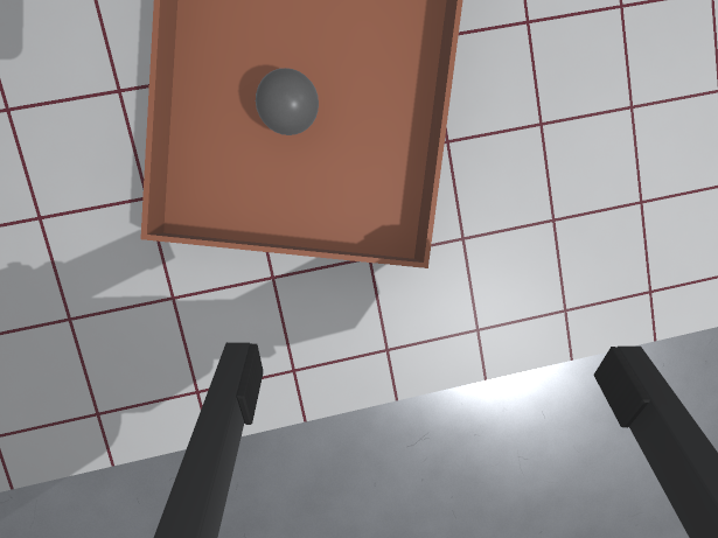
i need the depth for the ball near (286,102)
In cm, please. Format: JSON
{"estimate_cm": 17.5}
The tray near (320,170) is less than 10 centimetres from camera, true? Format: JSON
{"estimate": false}
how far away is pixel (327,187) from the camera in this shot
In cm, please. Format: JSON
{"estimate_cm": 20.9}
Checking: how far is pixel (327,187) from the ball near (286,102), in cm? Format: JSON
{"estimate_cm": 4.7}
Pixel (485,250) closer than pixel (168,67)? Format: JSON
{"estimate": false}
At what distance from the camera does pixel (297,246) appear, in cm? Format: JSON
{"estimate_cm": 21.0}
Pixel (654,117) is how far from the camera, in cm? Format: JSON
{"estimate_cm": 22.4}
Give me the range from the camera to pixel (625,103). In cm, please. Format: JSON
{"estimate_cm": 22.2}
